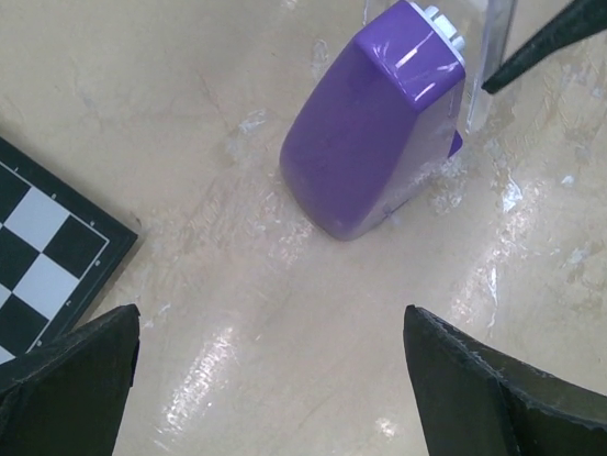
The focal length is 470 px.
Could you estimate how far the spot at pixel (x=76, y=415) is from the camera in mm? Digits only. 102
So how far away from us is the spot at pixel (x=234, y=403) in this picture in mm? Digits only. 351
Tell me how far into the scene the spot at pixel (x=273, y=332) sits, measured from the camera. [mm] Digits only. 358
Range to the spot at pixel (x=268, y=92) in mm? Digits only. 379
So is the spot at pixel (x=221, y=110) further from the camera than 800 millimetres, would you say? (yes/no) no
